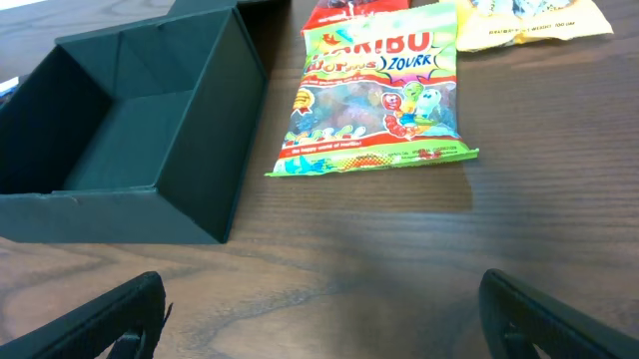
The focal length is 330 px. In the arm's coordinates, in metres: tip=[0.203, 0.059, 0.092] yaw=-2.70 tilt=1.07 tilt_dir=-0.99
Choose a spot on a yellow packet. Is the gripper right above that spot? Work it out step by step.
Yellow packet: at (500, 23)
Spot straight below the gripper: (364, 349)
Error right in the image ≈ 0.133 m
Error up in the image ≈ 0.228 m
Image right, in the arm's axes = (cos(yaw), sin(yaw)) = (cos(-2.70), sin(-2.70)) = (-0.904, -0.427)
Image up, in the arm's axes = (-sin(yaw), cos(yaw)) = (0.427, -0.904)
Move = error right × image right + error up × image up = 0.133 × (-0.904, -0.427) + 0.228 × (0.427, -0.904) = (-0.023, -0.263) m
New position = tip + move = (0.203, 0.059) + (-0.023, -0.263) = (0.180, -0.204) m
Distance to move = √((-0.023)² + (-0.263)²) = 0.264 m
Lined up (within 0.02 m)? 0.264 ≥ 0.02, so no
